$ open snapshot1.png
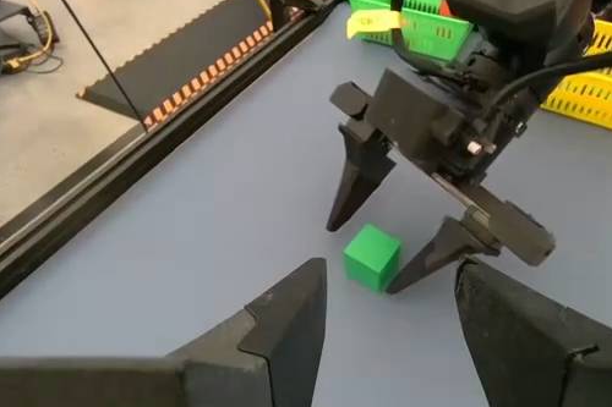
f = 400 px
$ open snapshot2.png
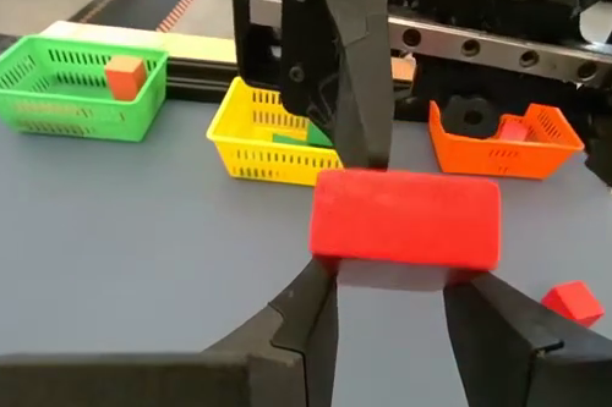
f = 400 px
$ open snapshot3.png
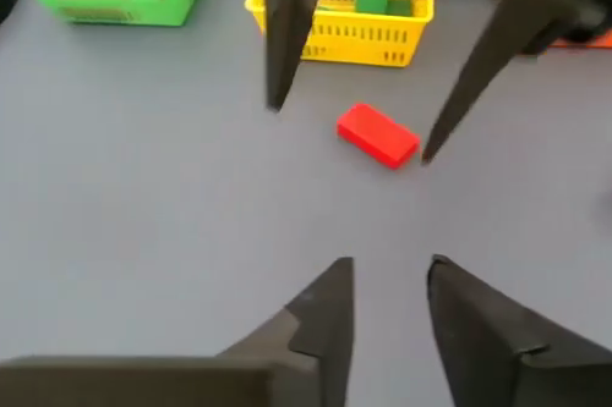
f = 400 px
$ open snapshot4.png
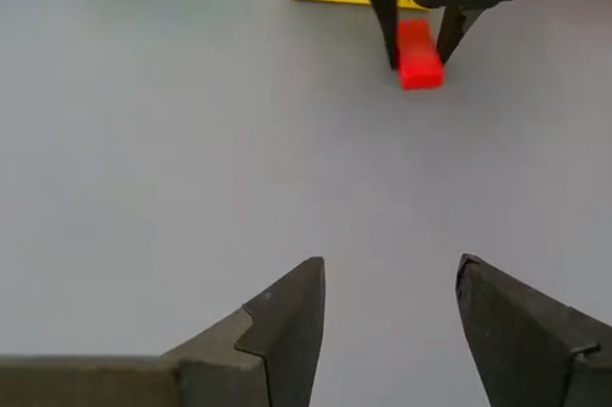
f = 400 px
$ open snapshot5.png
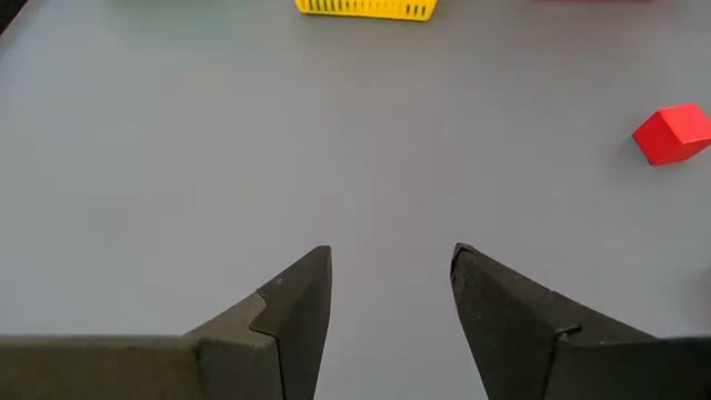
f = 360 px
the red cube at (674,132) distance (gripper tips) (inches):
9.9
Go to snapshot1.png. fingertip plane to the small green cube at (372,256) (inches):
5.8
